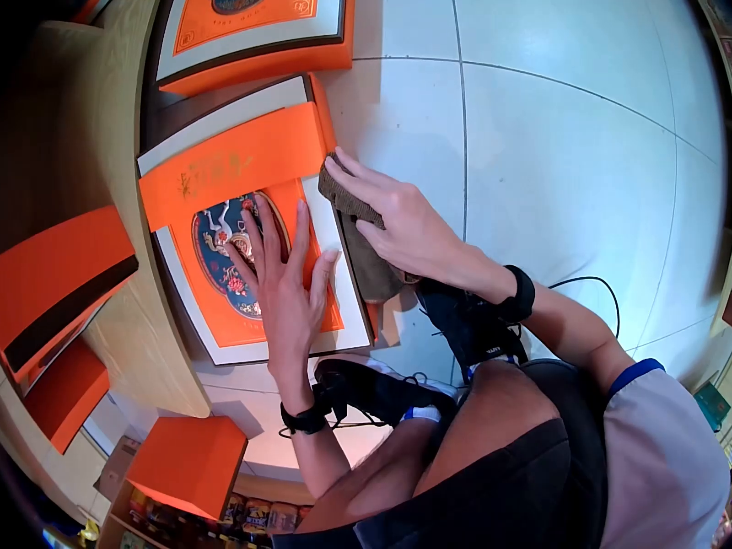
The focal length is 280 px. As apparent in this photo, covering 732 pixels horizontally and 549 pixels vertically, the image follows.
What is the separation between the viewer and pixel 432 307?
0.404 m

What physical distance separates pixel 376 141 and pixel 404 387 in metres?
0.392

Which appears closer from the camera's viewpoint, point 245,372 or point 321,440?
point 321,440

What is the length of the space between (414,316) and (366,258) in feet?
0.646

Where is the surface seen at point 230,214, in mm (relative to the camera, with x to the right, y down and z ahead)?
(-166, -72, 308)

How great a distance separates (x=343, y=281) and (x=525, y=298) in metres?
0.206

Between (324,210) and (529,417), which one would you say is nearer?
(529,417)

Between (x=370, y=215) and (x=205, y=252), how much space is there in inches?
8.89

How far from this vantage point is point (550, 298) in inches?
10.33

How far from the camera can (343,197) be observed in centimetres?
26.0

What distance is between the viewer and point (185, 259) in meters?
0.330

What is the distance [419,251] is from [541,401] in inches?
6.62

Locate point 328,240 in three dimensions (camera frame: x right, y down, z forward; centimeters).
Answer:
(-4.2, -3.9, 31.3)

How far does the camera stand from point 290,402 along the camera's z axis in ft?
0.996

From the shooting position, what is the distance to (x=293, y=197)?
30.1 cm

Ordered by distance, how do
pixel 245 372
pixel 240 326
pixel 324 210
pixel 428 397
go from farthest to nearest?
pixel 245 372 > pixel 428 397 > pixel 240 326 > pixel 324 210

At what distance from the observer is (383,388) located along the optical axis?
45.5 cm

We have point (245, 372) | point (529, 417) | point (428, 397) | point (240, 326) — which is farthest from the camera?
point (245, 372)

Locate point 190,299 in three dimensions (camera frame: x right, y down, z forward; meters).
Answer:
(-0.259, 0.035, 0.353)

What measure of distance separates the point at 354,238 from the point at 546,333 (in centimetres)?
24.8

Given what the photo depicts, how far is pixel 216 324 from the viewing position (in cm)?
36.7

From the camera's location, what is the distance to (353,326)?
356 millimetres
